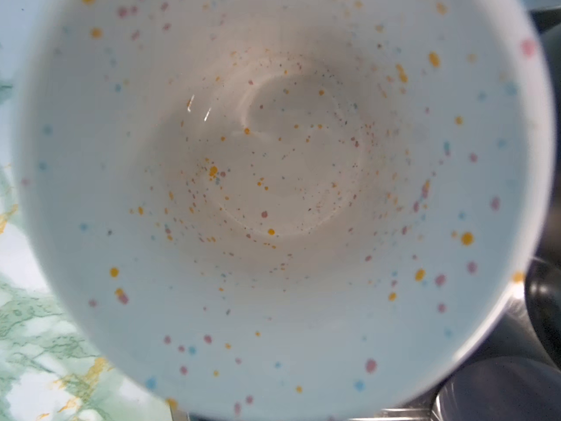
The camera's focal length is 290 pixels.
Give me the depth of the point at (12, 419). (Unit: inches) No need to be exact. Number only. 7
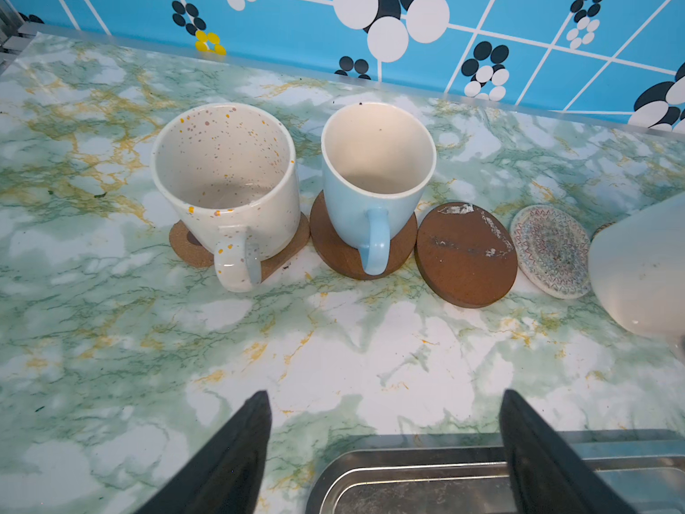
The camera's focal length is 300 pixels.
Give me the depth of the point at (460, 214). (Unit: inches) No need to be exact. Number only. 12
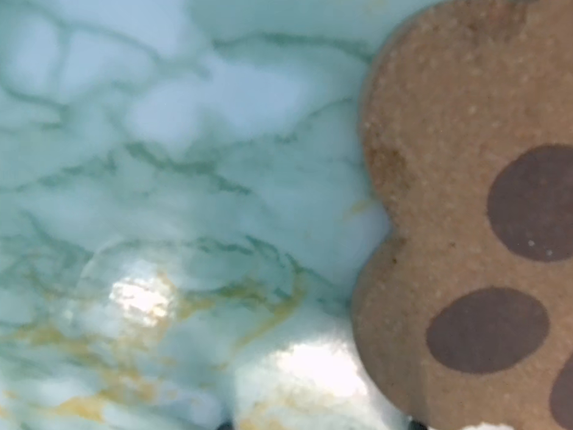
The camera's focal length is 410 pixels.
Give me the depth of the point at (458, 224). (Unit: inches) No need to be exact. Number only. 3
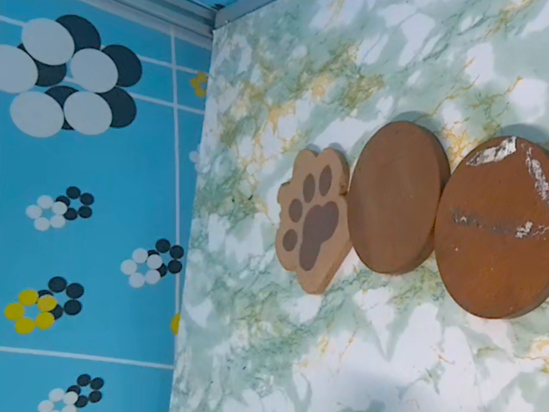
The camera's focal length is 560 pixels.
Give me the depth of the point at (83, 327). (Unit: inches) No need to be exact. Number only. 32
